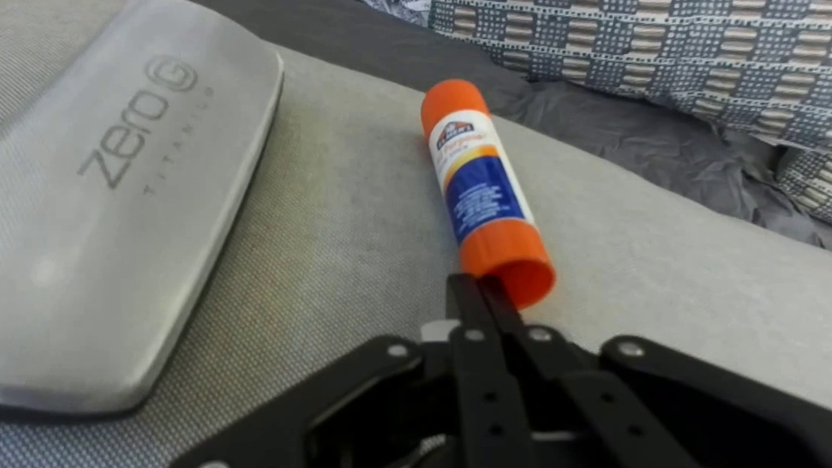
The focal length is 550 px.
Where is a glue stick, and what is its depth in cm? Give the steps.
Pixel: (482, 175)
Opposite edges: (447, 209), (517, 181)
Size in the image = sqrt((517 - 447)^2 + (209 - 181)^2) = 75 px
True size: about 2.6 cm
Distance = focal length * true size / size in the image = 550 * 2.6 / 75 = 19.1 cm
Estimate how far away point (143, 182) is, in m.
0.141
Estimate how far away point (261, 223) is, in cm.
18.4
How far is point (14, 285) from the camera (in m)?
0.115
